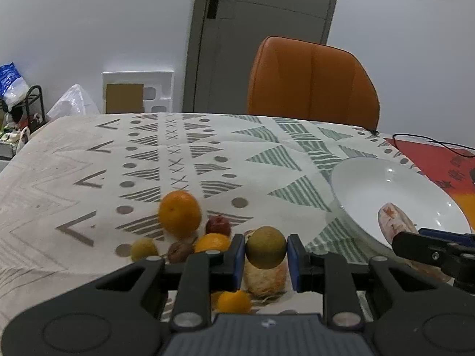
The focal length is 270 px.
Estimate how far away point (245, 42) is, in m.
1.54
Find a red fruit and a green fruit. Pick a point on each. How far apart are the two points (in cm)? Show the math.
Red fruit: pixel (218, 224), depth ≈ 24.9 cm
Green fruit: pixel (267, 242), depth ≈ 14.1 cm
Offset in the image plane ≈ 4.7 cm
Depth offset = 24.9 - 14.1 = 10.8 cm
Distance = sqrt(offset in the image plane^2 + depth offset^2) = sqrt(4.7^2 + 10.8^2) = 11.8 cm
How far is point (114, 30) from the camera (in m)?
1.25
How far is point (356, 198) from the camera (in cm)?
34.5
